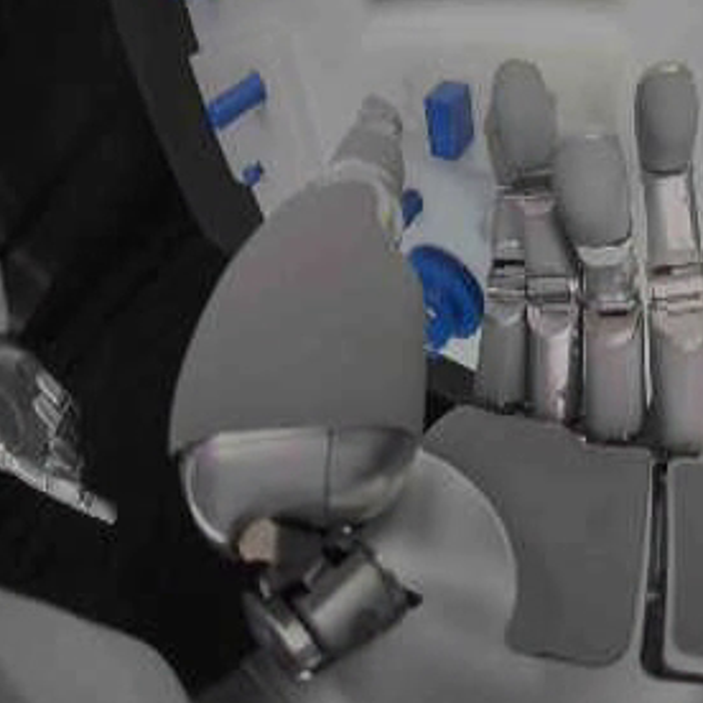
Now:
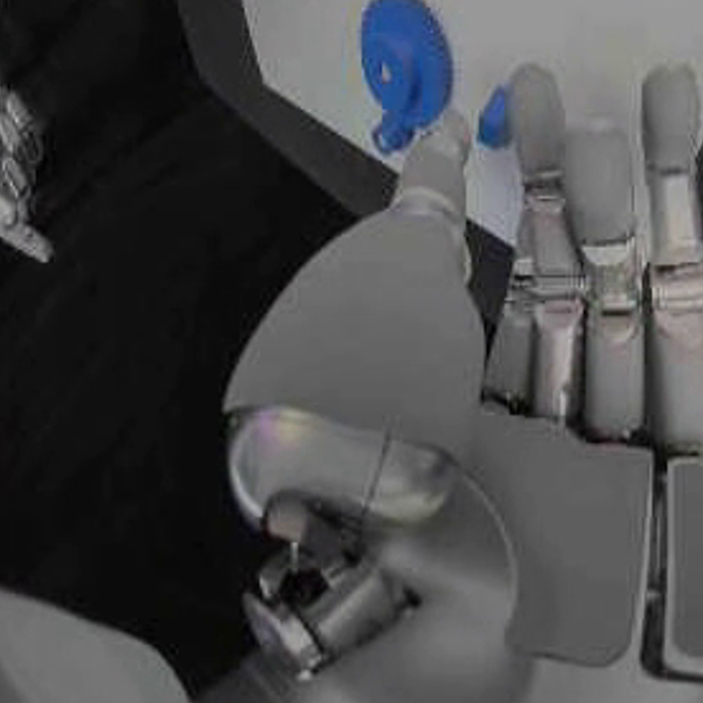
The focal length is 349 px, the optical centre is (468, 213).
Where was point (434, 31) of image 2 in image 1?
[469, 278]
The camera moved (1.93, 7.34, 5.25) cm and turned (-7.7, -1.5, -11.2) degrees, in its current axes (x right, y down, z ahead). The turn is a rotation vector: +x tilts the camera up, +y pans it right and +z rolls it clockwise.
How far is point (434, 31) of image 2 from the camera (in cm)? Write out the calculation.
Match in image 1: (469, 278)
Lens distortion: too large to triangulate
Estimated depth ≈ 15.9 cm
